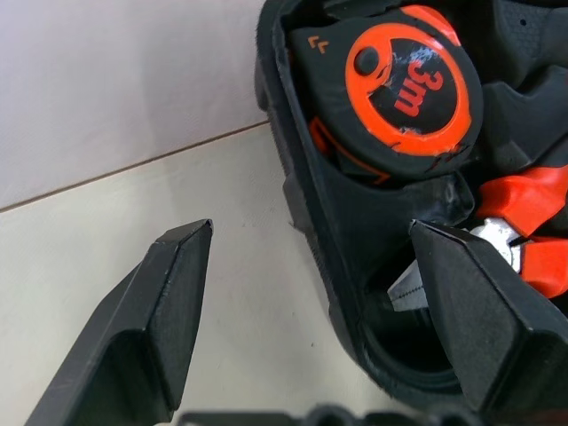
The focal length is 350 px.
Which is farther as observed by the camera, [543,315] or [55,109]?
[55,109]

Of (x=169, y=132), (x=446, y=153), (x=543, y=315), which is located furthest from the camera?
(x=169, y=132)

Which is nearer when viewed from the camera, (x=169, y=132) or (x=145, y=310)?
(x=145, y=310)

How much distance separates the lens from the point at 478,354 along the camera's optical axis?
70mm

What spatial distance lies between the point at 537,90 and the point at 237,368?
14.0 centimetres

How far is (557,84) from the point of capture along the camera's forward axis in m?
0.119

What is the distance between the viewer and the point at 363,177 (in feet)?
0.344

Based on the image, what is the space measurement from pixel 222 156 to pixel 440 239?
0.274 ft

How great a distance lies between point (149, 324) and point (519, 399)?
0.229 ft

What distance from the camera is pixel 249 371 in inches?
4.66

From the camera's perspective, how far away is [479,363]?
70 millimetres

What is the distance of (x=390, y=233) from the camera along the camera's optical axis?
0.107 m

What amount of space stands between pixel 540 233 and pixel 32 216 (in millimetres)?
174

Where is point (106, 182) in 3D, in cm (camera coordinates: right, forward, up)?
(-6.5, 12.6, 1.1)

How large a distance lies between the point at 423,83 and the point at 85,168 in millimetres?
119

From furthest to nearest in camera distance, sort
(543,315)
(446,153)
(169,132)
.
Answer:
(169,132) → (446,153) → (543,315)

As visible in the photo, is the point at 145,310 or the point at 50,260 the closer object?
the point at 145,310

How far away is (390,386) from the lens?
0.090m

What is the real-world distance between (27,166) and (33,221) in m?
0.020

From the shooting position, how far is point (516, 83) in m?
0.120

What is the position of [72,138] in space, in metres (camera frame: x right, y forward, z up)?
(-0.078, 0.127, 0.028)

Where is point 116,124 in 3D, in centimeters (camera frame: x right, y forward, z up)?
(-6.3, 13.1, 3.4)

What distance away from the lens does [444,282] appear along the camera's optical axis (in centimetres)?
8.3
